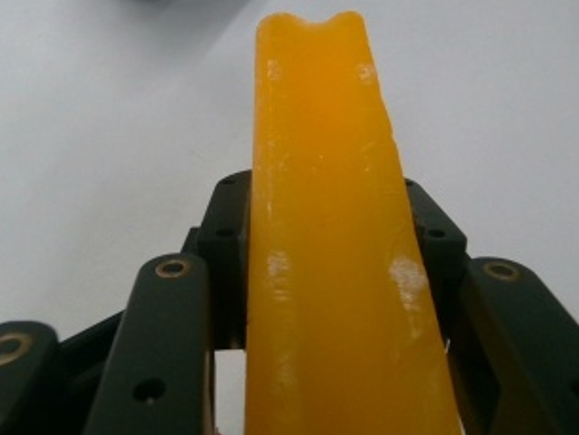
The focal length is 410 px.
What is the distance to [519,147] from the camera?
21.4 cm

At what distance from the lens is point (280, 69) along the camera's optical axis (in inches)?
4.60

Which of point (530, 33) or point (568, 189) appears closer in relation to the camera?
point (568, 189)

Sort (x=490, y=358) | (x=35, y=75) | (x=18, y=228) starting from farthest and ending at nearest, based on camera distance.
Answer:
(x=35, y=75)
(x=18, y=228)
(x=490, y=358)

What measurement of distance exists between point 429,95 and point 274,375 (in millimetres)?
191

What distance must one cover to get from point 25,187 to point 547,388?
0.22 metres

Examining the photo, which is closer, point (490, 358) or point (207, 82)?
point (490, 358)

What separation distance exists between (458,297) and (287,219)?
37 mm

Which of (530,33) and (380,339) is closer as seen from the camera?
(380,339)

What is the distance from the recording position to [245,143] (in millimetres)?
207

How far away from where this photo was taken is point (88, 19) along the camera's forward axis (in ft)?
0.73

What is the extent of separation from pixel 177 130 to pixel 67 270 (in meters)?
0.09

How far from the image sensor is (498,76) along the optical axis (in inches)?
8.75

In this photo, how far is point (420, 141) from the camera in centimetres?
21.2

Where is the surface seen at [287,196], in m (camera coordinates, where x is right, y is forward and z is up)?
(0.000, 0.089, 0.004)

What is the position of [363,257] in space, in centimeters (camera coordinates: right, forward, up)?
(1.4, 8.0, -0.8)

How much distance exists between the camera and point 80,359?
69 mm

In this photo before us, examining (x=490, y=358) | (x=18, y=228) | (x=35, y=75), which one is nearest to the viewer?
(x=490, y=358)

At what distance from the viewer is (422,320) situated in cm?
7.2

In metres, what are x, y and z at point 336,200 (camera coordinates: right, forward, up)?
(0.010, 0.088, 0.004)

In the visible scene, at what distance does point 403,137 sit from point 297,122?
0.409ft

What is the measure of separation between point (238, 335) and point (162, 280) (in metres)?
0.02

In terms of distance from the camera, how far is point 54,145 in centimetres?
20.3
